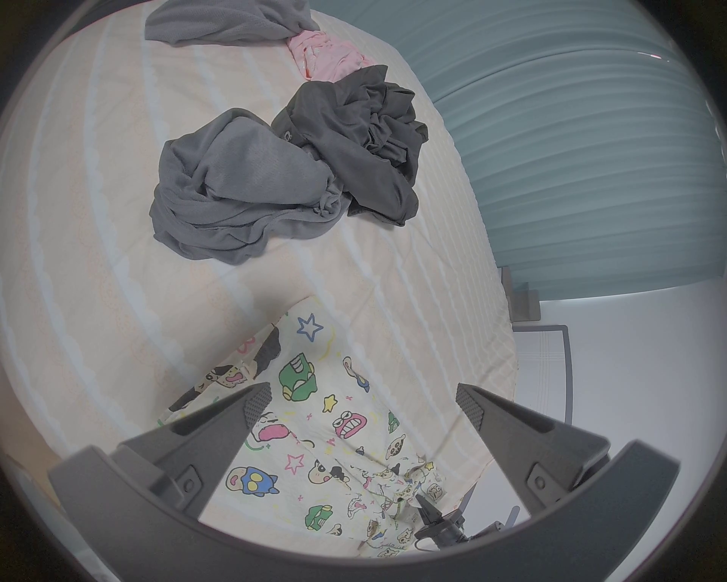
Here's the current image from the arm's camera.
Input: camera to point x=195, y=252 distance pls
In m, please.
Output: Depth: 0.133 metres.
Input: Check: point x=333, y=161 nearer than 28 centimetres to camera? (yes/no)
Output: Yes.
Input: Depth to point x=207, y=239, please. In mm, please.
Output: Around 127 millimetres.
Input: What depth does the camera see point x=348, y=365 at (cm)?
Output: 22.4 centimetres from the camera.
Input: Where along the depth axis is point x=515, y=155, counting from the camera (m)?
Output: Roughly 0.864 metres from the viewpoint.
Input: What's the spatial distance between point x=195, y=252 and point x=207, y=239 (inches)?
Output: Around 0.8 inches, point to point.
